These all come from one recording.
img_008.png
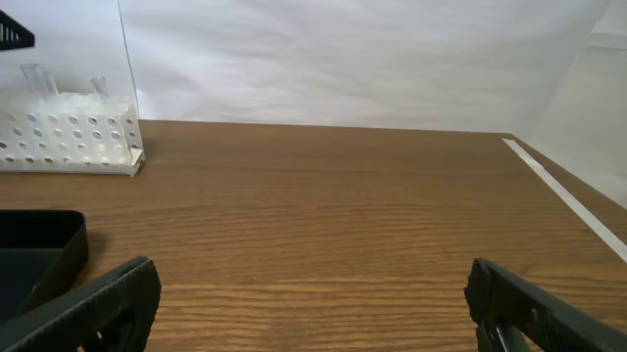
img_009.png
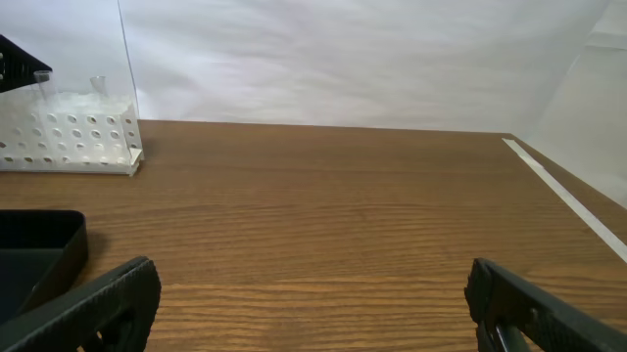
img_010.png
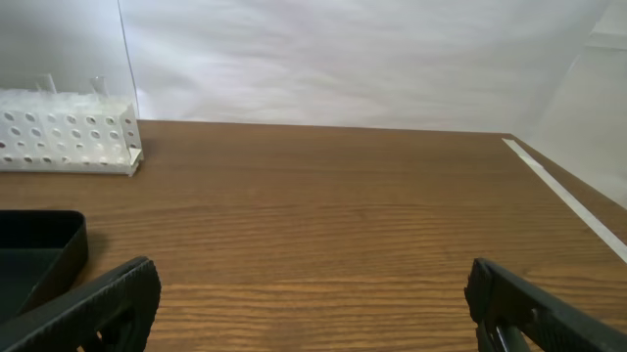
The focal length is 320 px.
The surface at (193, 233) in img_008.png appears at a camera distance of 35.6 cm.
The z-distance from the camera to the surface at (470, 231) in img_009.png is 41.0 cm.
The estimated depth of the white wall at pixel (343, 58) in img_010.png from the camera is 57.3 cm.
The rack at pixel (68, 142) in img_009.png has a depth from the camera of 40.8 cm.
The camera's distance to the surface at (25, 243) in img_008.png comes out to 30.9 cm.
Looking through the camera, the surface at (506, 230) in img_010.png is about 41.9 cm away.
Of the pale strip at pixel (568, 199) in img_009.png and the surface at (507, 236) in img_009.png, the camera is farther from the pale strip at pixel (568, 199) in img_009.png.
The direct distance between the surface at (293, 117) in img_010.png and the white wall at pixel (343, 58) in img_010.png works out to 14.2 cm.
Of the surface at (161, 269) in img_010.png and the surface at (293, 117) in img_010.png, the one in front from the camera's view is the surface at (161, 269) in img_010.png.
